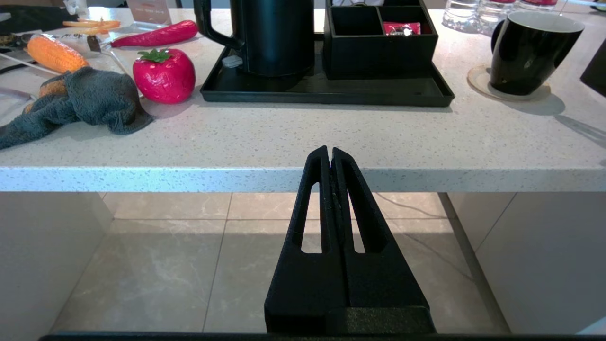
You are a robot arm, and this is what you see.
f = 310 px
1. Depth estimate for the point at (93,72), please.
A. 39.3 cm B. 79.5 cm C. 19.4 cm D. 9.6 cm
A. 39.3 cm
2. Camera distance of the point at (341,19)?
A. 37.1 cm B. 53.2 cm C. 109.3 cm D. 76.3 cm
B. 53.2 cm
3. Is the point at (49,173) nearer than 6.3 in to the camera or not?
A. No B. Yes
A. No
